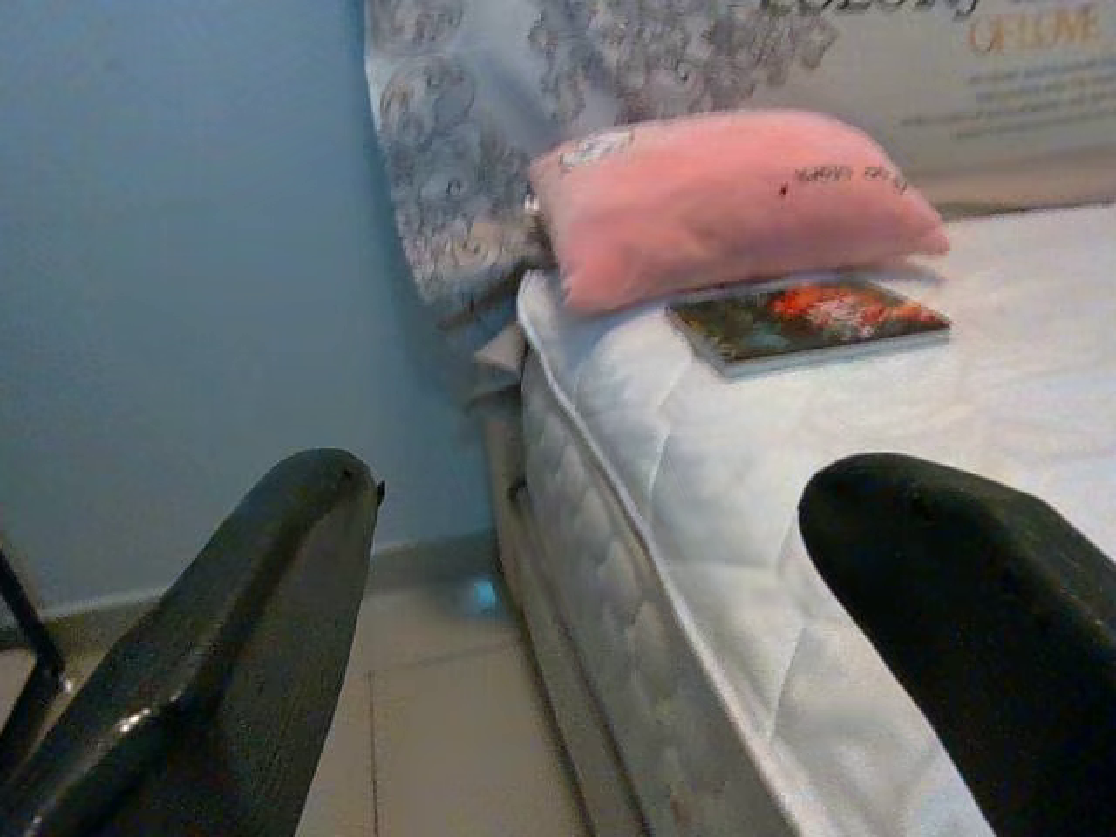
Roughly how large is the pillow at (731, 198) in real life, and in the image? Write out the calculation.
True span ≈ 35.0 cm
Edge pixels: (550, 230), (897, 170)
Span in the image = √((897 − 550)² + (230 − 170)²) = 352 px
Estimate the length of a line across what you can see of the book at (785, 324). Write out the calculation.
True span ≈ 20.9 cm
Edge pixels: (690, 340), (921, 303)
Span in the image = √((921 − 690)² + (340 − 303)²) = 234 px
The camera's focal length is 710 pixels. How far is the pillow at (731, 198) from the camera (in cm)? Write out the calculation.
Distance = focal length × true span ÷ span in the image = 710 × 35.0 ÷ 352 = 70.6 cm
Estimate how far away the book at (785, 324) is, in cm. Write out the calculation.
Distance = focal length × true span ÷ span in the image = 710 × 20.9 ÷ 234 = 63.4 cm
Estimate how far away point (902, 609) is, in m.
0.085
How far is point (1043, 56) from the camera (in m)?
0.911
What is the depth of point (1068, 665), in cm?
6.2
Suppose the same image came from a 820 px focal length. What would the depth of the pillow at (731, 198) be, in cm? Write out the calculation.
Distance = focal length × true span ÷ span in the image = 820 × 35.0 ÷ 352 = 81.5 cm
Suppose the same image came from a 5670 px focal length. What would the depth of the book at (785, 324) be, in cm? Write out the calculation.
Distance = focal length × true span ÷ span in the image = 5670 × 20.9 ÷ 234 = 506.4 cm
